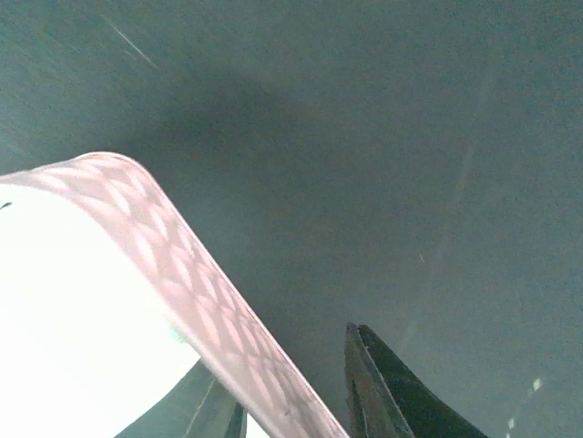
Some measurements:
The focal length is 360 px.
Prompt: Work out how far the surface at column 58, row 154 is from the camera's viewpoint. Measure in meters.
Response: 0.088 meters

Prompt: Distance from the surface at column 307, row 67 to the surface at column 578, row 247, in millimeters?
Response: 123 millimeters

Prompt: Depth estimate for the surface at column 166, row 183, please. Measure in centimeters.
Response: 9.5 centimeters

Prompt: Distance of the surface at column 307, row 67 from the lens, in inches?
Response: 3.8 inches

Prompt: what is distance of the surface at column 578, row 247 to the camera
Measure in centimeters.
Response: 13.3 centimeters

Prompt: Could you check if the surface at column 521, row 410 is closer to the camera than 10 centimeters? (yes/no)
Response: no

